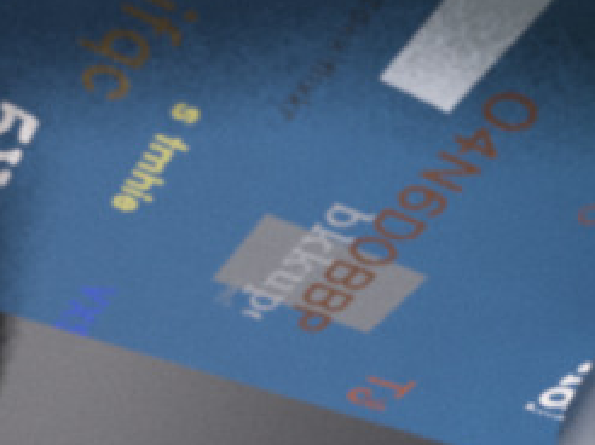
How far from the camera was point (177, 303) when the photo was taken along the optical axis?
8.9cm

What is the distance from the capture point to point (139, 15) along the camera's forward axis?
0.215 ft

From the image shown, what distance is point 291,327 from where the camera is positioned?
92 mm

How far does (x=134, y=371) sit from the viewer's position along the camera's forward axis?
11.4cm

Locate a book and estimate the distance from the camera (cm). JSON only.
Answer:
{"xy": [298, 42], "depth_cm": 6.7}
